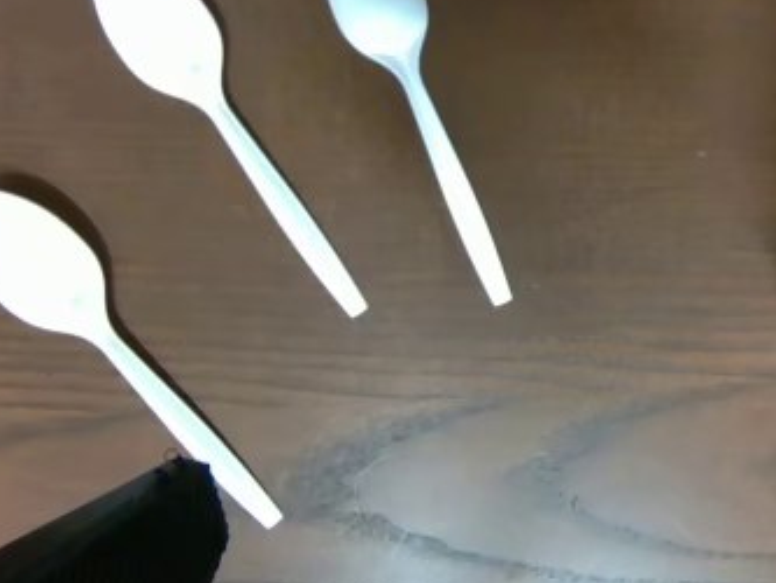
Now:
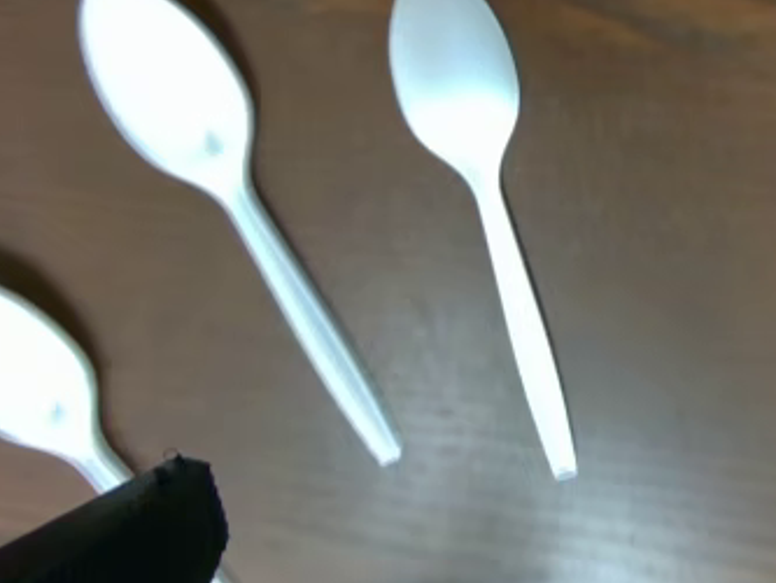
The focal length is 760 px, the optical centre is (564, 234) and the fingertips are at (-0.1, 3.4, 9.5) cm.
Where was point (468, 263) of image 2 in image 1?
[403, 142]
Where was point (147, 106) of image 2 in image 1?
[144, 45]
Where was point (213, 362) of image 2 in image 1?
[205, 249]
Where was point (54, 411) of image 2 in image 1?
[75, 299]
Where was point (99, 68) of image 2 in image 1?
[102, 17]
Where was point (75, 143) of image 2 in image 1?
[89, 85]
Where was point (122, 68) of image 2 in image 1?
[123, 14]
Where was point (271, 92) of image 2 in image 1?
[237, 28]
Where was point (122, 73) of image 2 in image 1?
[123, 18]
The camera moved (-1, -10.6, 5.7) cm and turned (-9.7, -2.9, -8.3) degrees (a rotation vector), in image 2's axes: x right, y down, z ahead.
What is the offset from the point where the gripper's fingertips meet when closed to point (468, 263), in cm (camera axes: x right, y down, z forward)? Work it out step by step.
Same point in image 1: (403, 142)
Lens distortion: small
Without the rotation = (403, 142) rotated by (9.7, 2.9, 8.3) degrees = (462, -11)
Shift in y = -11 - 263 = -274 px
Pixels from centre = -11 - 234 = -245 px
Depth = (focal length * move down - pixels from centre * move ahead) / shift = (760 * (-10.6) - (-245) * 5.7) / (-274) = (-8056 - (-1396.5)) / (-274) = -6659.5 / (-274) = 24.3 cm
Right of the camera = (x - centre x) * depth / focal length = (468 - 564) * 24.3 / 760 = -3.1 cm
Down from the camera = (y - centre y) * depth / focal length = (263 - 234) * 24.3 / 760 = 0.9 cm
From the fingertips = (right, down, depth) - fingertips = (-3.1, 0.9, 24.3) - (-0.1, 3.4, 9.5) = (-3.0, -2.5, 14.8) cm
Would closing now pinch that exact spot? no
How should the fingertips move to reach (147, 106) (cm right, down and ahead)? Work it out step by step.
Same point in image 1: (144, 45)
Lens distortion: small
Without the rotation = (144, 45) rotated by (9.7, 2.9, 8.3) degrees = (209, -152)
Shift in y = -152 - 106 = -258 px
Pixels from centre = -152 - 234 = -386 px
Depth = (focal length * move down - pixels from centre * move ahead) / shift = (760 * (-10.6) - (-386) * 5.7) / (-258) = (-8056 - (-2200.2)) / (-258) = -5855.8 / (-258) = 22.7 cm
Right of the camera: about -12.6 cm
Down from the camera: about -3.9 cm
From the fingertips = (right, down, depth) - fingertips = (-12.6, -3.9, 22.7) - (-0.1, 3.4, 9.5) = (-12.5, -7.3, 13.2) cm
Would closing now pinch that exact spot? no
